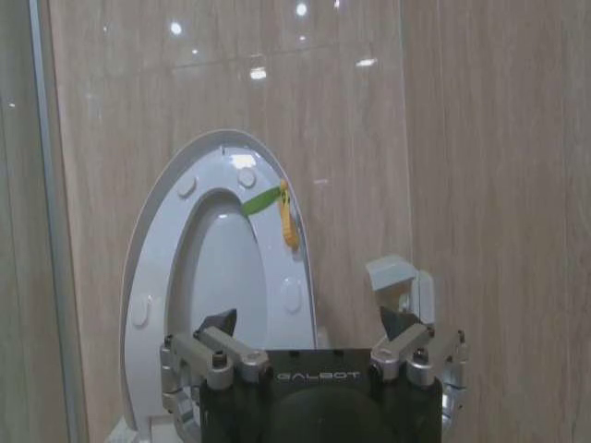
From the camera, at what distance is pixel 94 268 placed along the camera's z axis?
0.930 meters

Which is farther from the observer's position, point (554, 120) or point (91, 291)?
point (91, 291)

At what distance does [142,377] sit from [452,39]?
77.0cm

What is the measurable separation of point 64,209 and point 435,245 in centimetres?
109.9

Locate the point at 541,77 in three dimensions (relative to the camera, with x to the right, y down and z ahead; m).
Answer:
(0.300, -0.136, 0.364)

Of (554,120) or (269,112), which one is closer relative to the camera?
(554,120)

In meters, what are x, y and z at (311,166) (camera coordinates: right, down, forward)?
(0.042, -0.134, 0.905)

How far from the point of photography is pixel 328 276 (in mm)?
904

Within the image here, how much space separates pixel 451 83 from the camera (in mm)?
592

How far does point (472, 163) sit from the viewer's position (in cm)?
52.7

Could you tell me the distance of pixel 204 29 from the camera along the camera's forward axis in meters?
0.902

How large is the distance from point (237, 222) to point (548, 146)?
1.730ft

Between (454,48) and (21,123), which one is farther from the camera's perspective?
(21,123)

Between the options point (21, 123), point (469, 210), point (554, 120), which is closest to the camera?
point (554, 120)

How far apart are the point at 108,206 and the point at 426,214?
0.939 m

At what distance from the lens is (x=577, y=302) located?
1.069ft

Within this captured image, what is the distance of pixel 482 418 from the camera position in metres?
0.524

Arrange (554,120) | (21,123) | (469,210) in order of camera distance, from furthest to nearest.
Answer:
1. (21,123)
2. (469,210)
3. (554,120)

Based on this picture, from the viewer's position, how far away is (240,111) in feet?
2.983

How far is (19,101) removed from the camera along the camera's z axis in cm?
86.2

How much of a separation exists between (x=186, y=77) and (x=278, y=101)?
28.8 cm

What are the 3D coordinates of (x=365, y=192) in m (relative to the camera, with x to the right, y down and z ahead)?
(0.202, -0.075, 0.894)

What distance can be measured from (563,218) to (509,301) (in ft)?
0.446
